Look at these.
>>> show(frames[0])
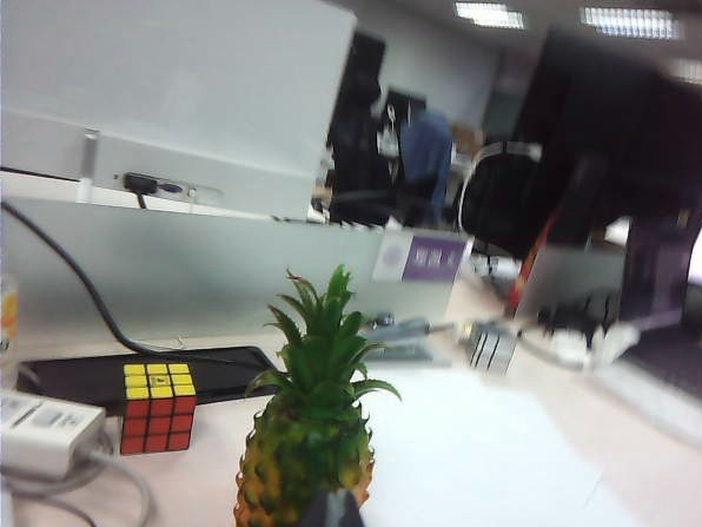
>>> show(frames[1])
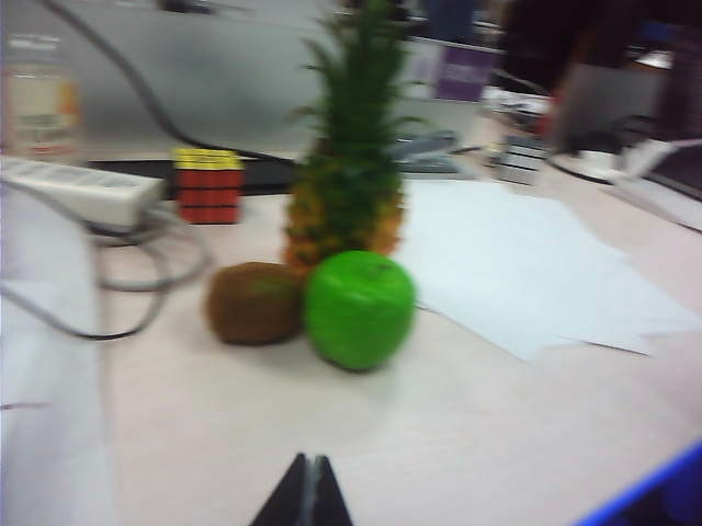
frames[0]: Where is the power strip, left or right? left
